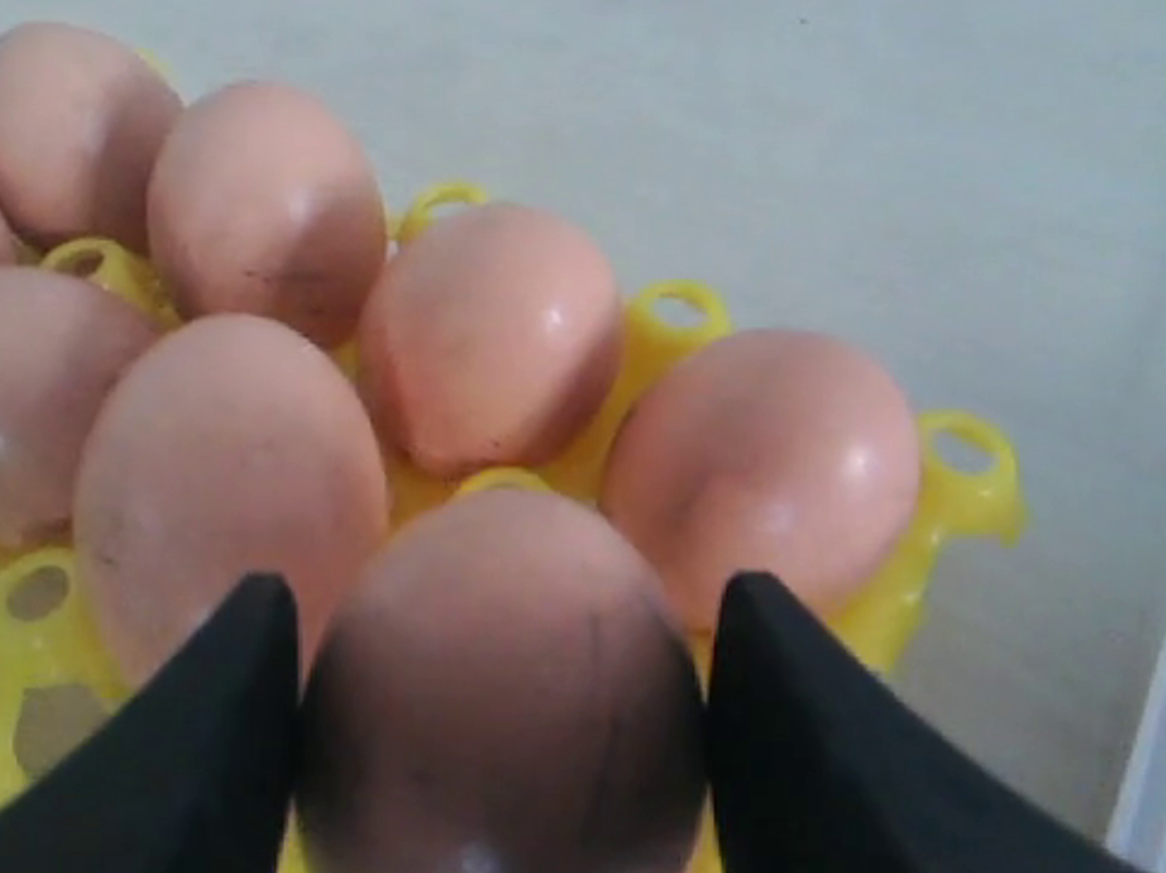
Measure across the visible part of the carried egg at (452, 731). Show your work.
Real span ≈ 3.6 cm
Endpoints: (301, 731), (700, 731)
Apparent span = 700 − 301 = 399 px
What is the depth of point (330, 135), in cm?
21.2
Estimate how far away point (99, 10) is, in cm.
35.2
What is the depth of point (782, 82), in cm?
29.7
